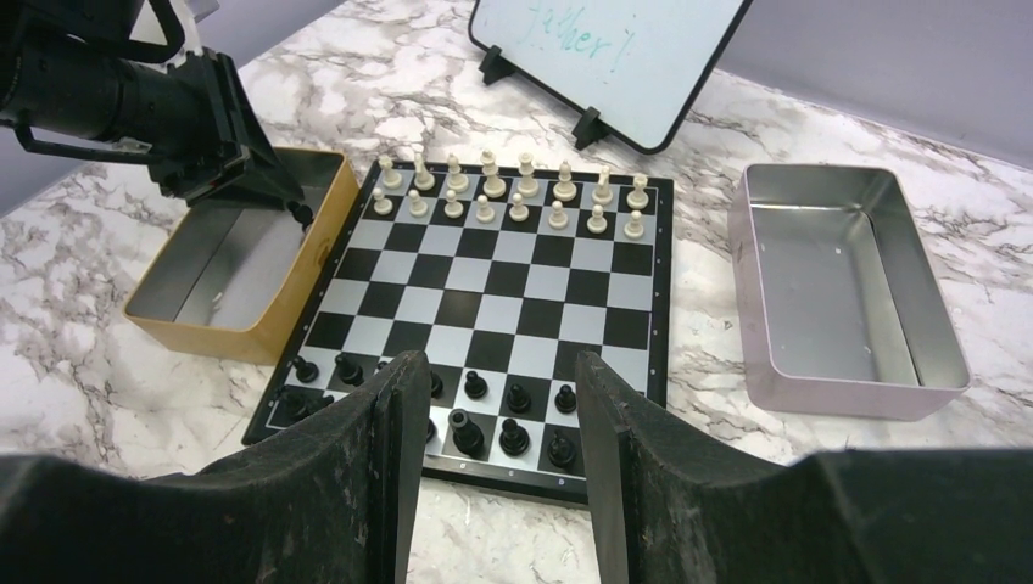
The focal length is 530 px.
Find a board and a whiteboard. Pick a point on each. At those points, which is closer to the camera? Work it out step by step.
Board: at (503, 295), depth: about 40.8 cm
Whiteboard: at (618, 54), depth: about 47.9 cm
Comparison: 40.8 < 47.9
Answer: board
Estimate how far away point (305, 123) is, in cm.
57.9
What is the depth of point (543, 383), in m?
0.364
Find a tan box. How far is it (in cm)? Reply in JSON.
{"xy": [227, 282], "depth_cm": 45.5}
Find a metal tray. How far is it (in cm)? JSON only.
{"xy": [852, 349], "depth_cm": 37.7}
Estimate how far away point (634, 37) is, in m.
0.466
